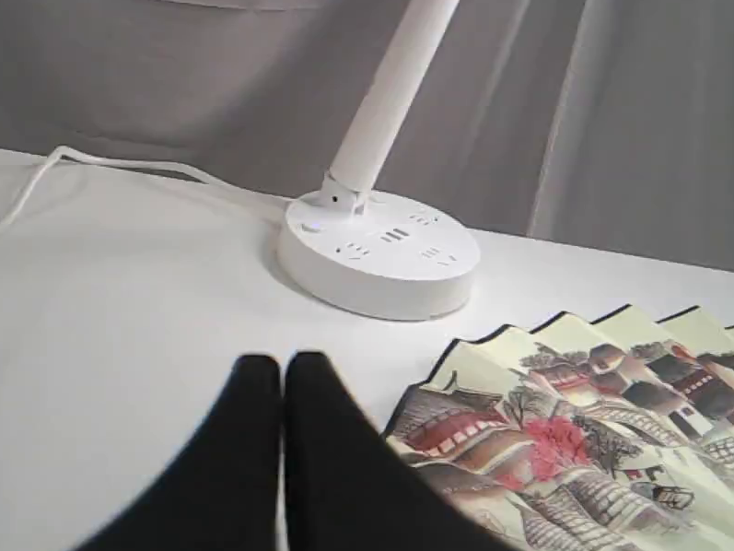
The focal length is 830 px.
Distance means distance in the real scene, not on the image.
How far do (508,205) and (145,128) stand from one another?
0.645 m

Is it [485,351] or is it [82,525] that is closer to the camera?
[82,525]

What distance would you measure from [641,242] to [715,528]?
109.8 centimetres

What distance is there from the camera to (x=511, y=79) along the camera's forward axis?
52.78 inches

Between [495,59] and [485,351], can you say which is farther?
[495,59]

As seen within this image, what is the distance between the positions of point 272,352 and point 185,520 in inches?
17.41

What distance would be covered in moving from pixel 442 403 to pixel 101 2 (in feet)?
3.596

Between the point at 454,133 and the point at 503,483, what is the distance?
98.3cm

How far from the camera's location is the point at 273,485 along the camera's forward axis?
0.083 metres

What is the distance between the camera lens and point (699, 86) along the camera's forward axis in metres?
1.385

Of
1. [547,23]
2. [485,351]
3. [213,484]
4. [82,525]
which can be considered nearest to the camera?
[213,484]

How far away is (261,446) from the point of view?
0.292 ft

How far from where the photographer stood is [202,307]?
540mm

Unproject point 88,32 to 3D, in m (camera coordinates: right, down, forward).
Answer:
(-0.468, -0.409, 1.339)

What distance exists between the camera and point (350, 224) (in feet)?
2.027

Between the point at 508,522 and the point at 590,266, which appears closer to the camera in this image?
the point at 508,522

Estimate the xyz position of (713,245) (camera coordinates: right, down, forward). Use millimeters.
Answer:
(587, -55, 1506)

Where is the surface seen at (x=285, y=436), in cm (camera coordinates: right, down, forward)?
(-0.9, 1.8, 9.5)

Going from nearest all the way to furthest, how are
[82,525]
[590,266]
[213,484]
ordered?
[213,484] → [82,525] → [590,266]

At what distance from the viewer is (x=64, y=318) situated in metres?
0.497

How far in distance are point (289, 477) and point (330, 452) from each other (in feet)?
0.045

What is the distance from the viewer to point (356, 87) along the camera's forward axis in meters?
1.373

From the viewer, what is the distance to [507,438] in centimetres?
47.4
